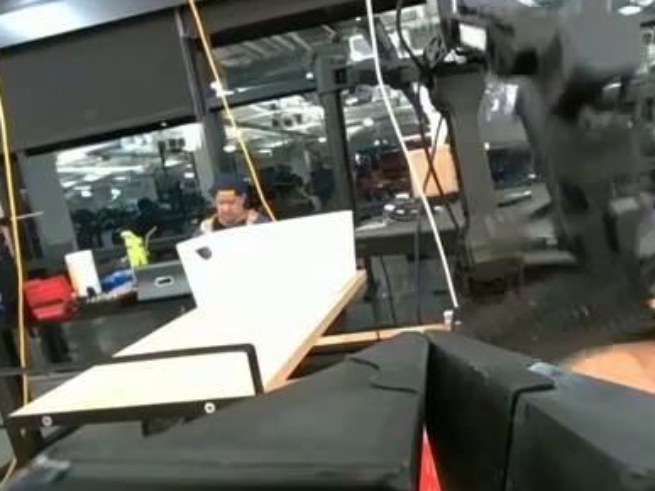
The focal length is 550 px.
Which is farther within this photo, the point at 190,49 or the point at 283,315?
the point at 190,49

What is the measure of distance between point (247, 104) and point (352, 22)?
0.728 m

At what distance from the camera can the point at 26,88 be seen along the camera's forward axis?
10.262ft

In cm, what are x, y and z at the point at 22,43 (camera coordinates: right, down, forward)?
(-162.7, -108.4, 310.1)

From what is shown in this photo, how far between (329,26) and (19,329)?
6.889 ft

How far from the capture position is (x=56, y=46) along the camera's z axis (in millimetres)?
3070

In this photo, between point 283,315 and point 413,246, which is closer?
point 283,315

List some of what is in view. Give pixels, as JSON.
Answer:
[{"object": "basket", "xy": [555, 307]}, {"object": "person", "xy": [229, 207]}]

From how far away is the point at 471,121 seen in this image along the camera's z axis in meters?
0.736

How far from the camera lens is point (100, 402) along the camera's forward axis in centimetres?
42.8

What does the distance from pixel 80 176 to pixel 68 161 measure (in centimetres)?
10.5

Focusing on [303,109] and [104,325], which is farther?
[303,109]

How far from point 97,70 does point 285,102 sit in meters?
1.003

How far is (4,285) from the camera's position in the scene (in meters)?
2.212

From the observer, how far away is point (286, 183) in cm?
313.6

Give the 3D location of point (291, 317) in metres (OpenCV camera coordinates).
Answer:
(-0.038, 0.079, 0.607)

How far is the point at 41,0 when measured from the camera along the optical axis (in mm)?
3094

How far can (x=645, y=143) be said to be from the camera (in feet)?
1.304
